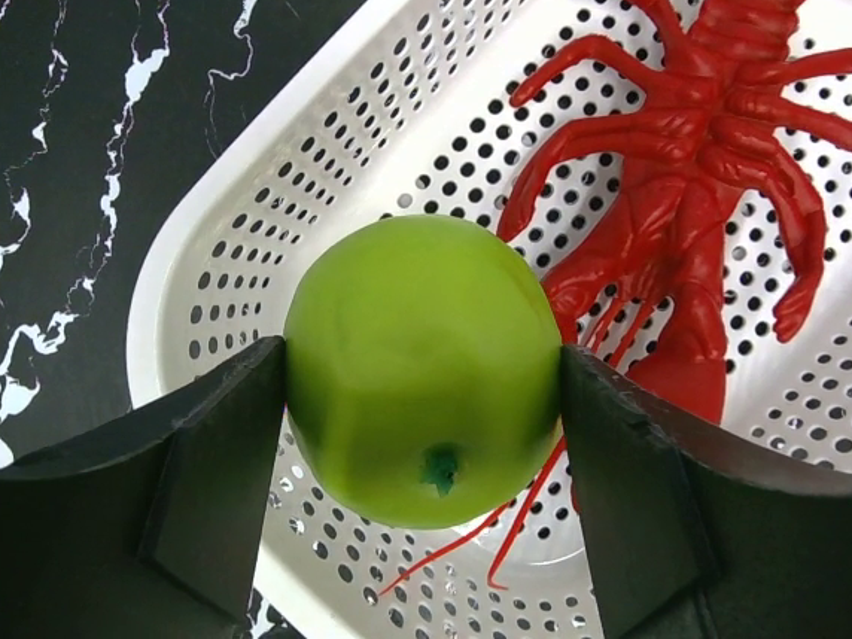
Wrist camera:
### how far and which way, in camera directions (left/right, up/down, forward/back), is the white basket at 401,103 from the lobster at 699,148? Answer in cm.
Left by 11.7 centimetres / up by 1.9 centimetres / forward by 0.7 centimetres.

### To move the lobster at 699,148 onto the spot where the green apple at 423,368 is, which way and how far in camera left/right, up/down and forward/back? Answer in cm.
Left by 10.6 centimetres / down by 7.1 centimetres / back by 10.7 centimetres.

